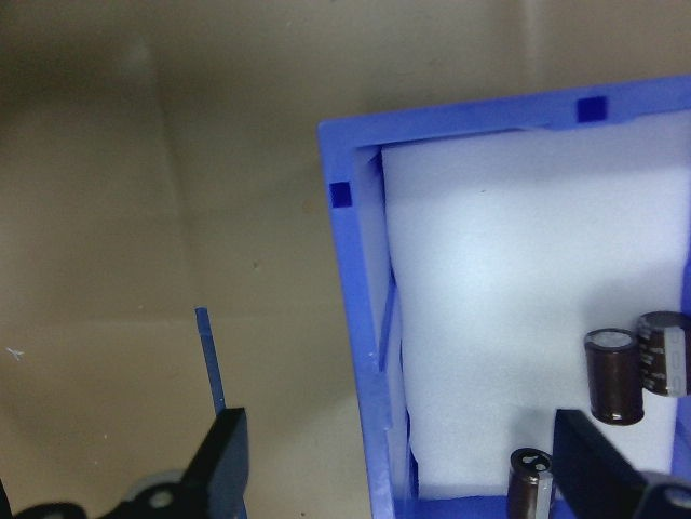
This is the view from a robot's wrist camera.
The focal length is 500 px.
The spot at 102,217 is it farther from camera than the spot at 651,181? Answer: Yes.
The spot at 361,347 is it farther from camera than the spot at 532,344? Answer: No.
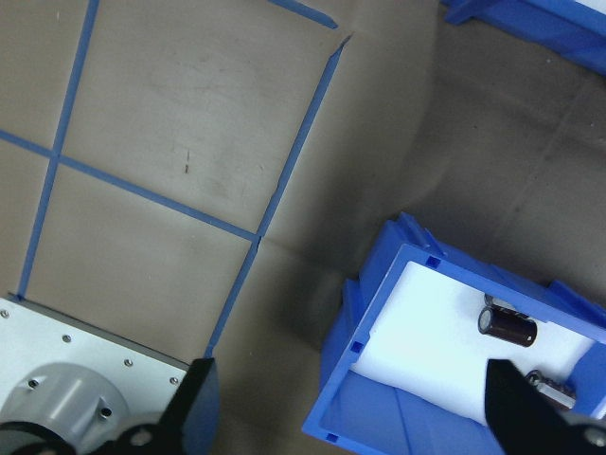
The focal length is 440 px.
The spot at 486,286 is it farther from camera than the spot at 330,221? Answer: No.
